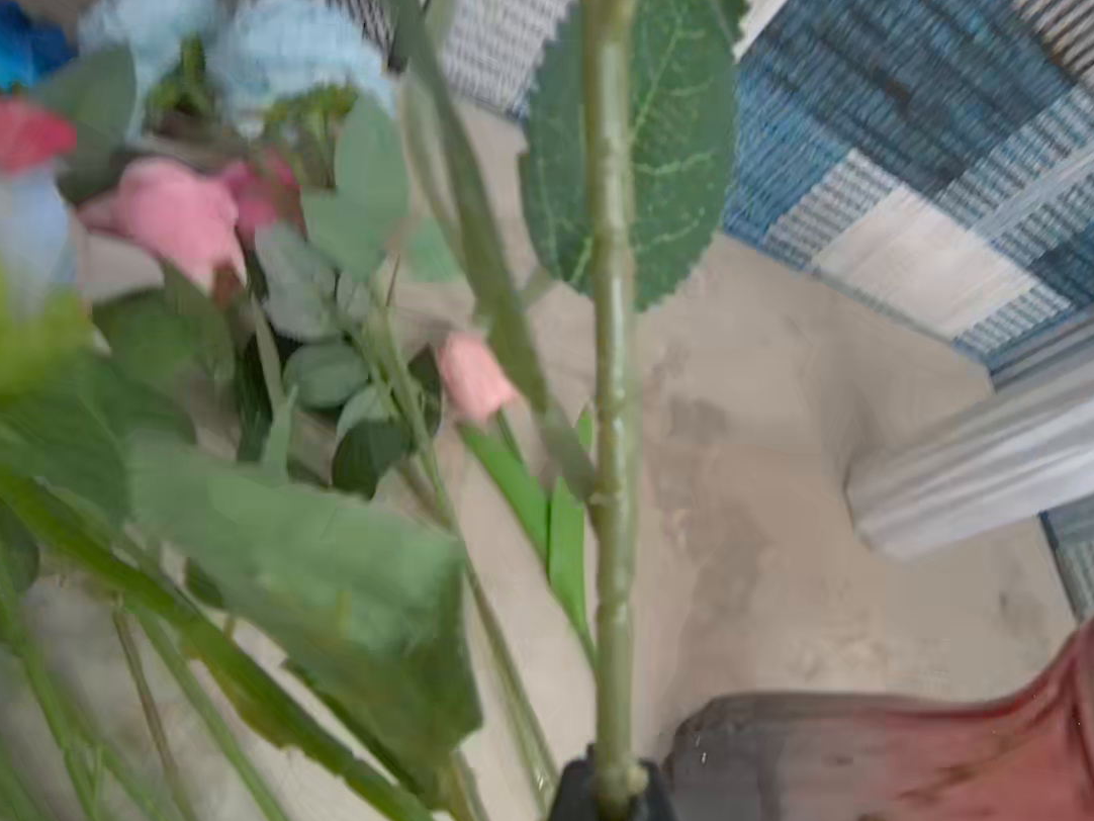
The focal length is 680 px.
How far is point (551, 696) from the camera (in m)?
0.33
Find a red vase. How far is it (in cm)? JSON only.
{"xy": [864, 812], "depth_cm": 26.4}
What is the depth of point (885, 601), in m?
0.53
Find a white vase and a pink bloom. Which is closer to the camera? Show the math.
White vase: pixel (1074, 433), depth ≈ 42.7 cm
Pink bloom: pixel (480, 391), depth ≈ 34.9 cm
Depths: 34.9 < 42.7
Answer: pink bloom
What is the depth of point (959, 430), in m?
0.49
